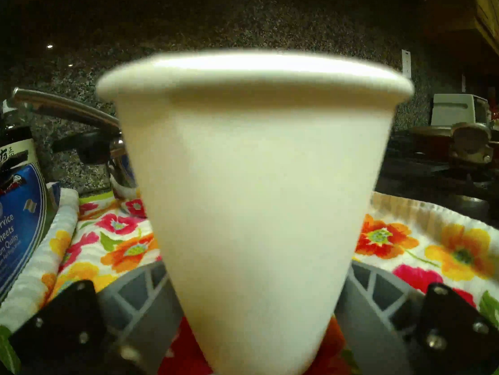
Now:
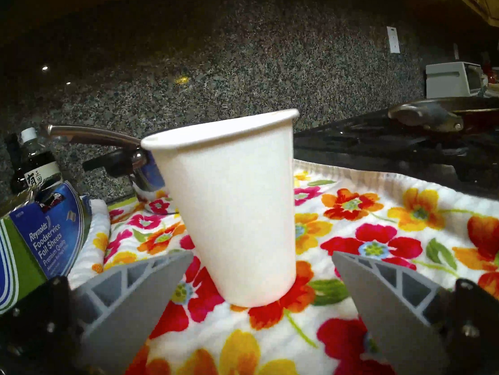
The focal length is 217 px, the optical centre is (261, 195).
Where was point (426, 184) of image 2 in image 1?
[470, 221]
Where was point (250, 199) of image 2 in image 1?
[302, 240]
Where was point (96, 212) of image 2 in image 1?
[64, 204]
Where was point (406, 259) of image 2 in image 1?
hidden
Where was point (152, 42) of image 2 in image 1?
[159, 24]
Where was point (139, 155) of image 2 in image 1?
[121, 142]
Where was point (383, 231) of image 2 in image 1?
[425, 278]
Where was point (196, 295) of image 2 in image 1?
[171, 354]
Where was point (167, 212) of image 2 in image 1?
[145, 215]
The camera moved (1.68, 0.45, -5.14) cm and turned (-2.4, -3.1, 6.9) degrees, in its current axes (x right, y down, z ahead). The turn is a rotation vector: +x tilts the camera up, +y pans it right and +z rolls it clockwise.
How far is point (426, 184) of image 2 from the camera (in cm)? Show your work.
In image 1: (470, 221)
Lens distortion: too large to triangulate
Depth ≈ 17.8 cm
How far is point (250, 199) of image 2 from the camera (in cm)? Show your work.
In image 1: (302, 240)
Lens distortion: small
Without the rotation = (302, 240) rotated by (2.4, 3.1, -6.9) degrees = (319, 225)
Parallax in x = 319 - 250 = 69 px
Pixels from centre = 319 - 261 = 58 px
Depth = (focal length * move right - pixels from centre * move ahead) / parallax = (217 * 1.68 - 58 * (-5.14)) / 69 = (364.56 - (-298.12)) / 69 = 662.68 / 69 = 9.6 cm
